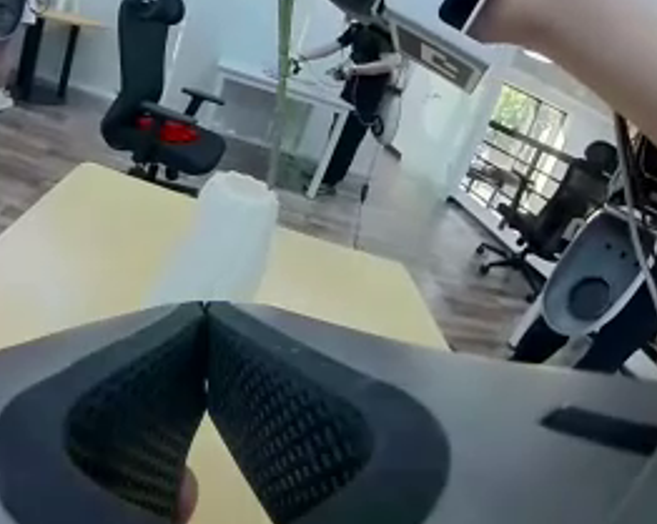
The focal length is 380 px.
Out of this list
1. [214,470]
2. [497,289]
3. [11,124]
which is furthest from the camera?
[497,289]

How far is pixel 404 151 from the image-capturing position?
475.3 cm

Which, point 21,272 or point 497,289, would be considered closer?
point 21,272

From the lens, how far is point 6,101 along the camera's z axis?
1.903m

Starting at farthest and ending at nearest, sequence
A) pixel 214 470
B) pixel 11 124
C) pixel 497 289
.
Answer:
1. pixel 497 289
2. pixel 11 124
3. pixel 214 470

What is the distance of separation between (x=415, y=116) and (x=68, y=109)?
12.729 feet

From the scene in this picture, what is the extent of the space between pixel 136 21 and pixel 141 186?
1.225 meters

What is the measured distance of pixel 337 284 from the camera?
2.102 ft

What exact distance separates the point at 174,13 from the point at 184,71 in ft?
6.101

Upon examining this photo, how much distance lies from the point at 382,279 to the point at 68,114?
2.885 meters

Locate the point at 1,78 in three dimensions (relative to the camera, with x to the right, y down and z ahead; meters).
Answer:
(-2.209, -1.115, 1.739)

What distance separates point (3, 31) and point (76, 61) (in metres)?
1.240

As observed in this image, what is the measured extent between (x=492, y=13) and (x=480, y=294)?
2.946 metres

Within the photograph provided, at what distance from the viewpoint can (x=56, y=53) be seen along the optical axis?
2.531 m

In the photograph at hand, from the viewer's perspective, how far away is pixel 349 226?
290.9cm

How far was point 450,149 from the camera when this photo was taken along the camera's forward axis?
14.138 feet

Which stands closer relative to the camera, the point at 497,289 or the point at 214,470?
the point at 214,470

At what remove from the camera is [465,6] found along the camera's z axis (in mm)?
142

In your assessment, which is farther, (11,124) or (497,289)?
(497,289)

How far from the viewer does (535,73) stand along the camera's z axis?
3955mm

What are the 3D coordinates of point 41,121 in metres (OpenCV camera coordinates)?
(-2.013, -0.882, 2.054)

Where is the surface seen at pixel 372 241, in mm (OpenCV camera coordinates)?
(313, -137, 2874)

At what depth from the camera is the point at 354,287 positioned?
658 mm
